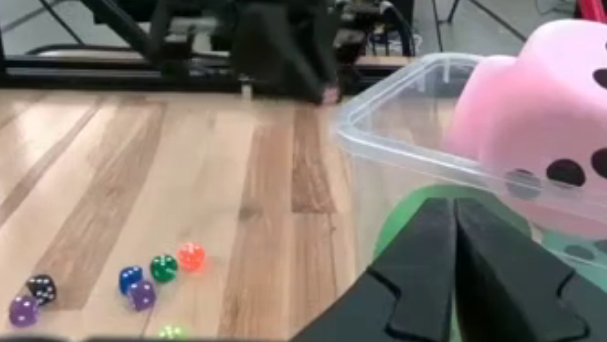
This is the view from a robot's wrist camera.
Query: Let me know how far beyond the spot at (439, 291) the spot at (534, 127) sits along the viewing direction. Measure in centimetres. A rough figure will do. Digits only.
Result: 18
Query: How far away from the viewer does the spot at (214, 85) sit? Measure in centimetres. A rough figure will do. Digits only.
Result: 77
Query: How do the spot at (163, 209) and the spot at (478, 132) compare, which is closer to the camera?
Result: spot at (478, 132)
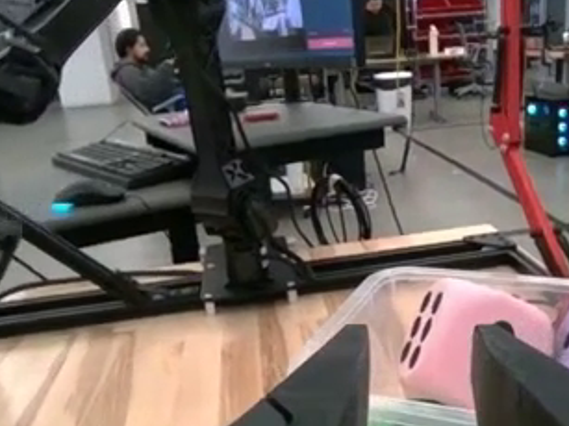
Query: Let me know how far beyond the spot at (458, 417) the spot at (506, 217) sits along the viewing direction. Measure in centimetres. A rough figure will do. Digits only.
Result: 299
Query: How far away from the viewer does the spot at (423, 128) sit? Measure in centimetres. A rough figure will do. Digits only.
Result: 567
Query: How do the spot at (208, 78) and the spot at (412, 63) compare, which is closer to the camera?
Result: spot at (208, 78)
